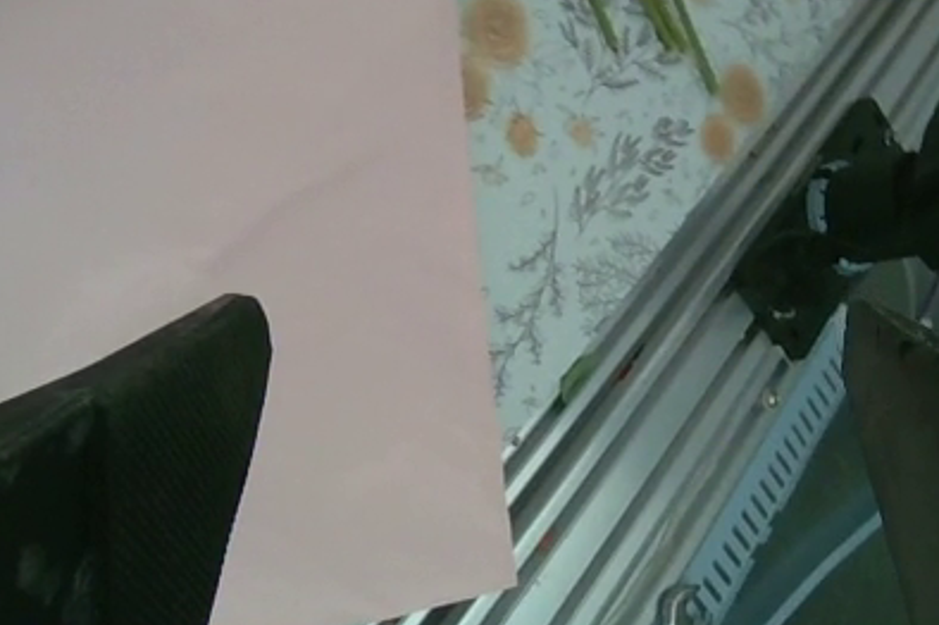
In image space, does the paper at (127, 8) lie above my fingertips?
yes
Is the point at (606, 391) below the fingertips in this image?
yes
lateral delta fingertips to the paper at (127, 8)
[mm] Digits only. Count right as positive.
-162
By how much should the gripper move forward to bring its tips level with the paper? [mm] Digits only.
199
